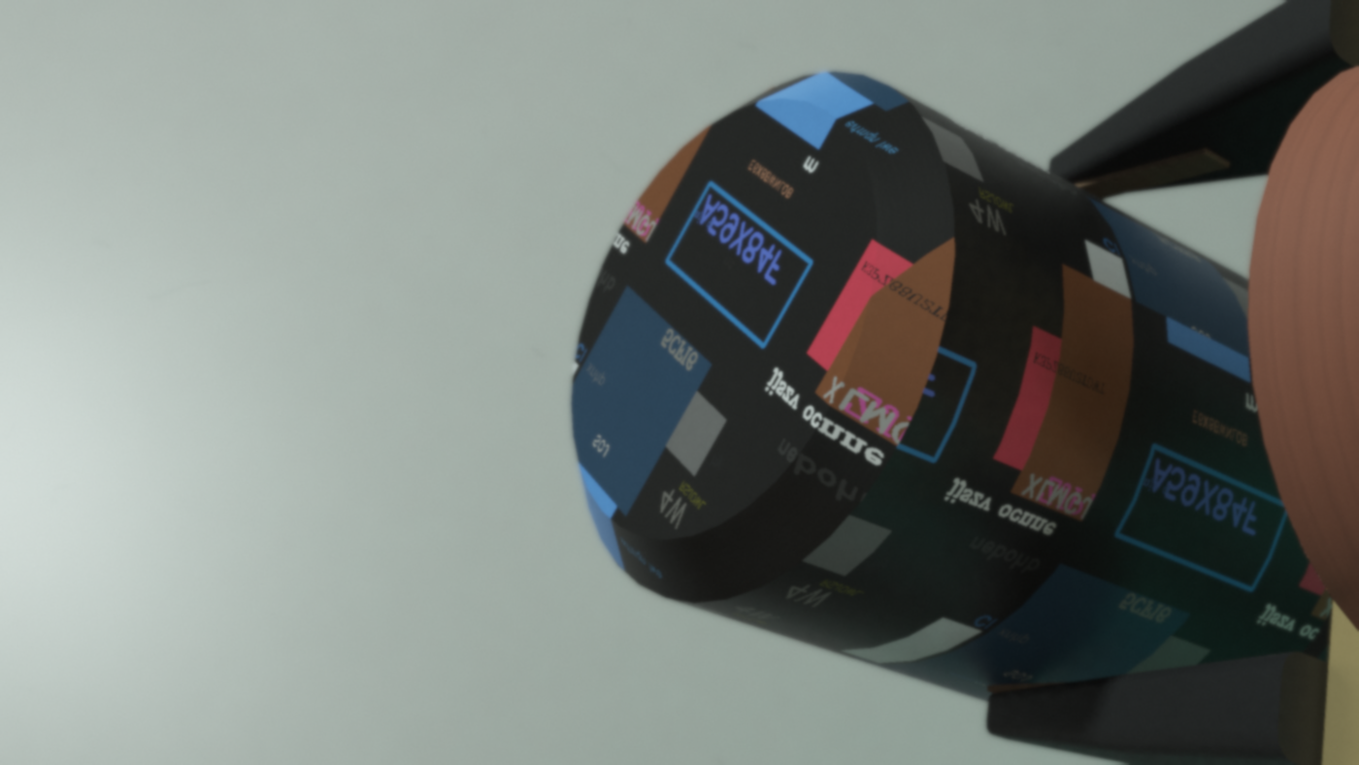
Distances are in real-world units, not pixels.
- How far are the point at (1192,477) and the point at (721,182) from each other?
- About 6.7 cm.
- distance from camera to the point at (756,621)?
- About 26.0 cm.
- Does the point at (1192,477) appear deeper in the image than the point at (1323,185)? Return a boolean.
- True
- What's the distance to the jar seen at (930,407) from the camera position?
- About 23.7 cm.
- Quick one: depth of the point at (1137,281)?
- About 26.2 cm.
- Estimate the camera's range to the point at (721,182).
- About 26.7 cm.
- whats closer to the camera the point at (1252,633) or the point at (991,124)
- The point at (1252,633).
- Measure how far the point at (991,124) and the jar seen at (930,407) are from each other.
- About 97.2 cm.
